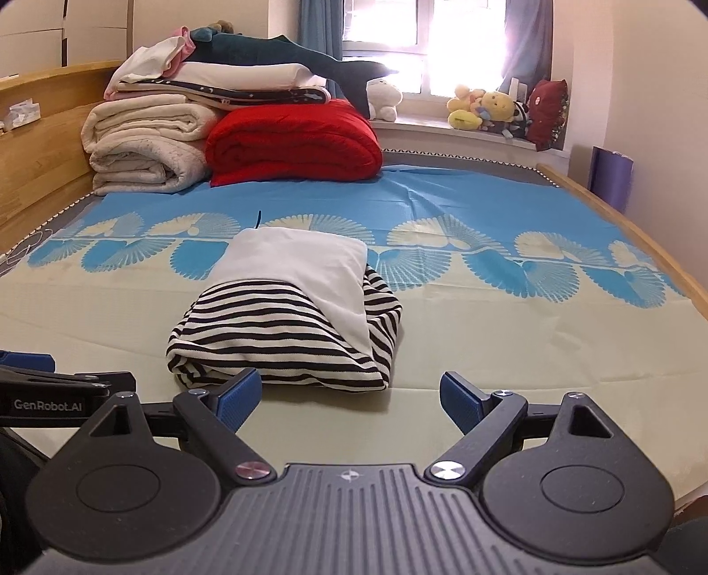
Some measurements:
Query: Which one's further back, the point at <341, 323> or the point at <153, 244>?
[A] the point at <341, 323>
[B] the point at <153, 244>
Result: B
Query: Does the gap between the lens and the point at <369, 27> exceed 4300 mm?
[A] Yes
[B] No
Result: B
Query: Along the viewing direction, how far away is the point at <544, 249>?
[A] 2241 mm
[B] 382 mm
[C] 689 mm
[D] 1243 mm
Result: C
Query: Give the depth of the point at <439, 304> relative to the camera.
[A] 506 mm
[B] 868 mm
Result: A
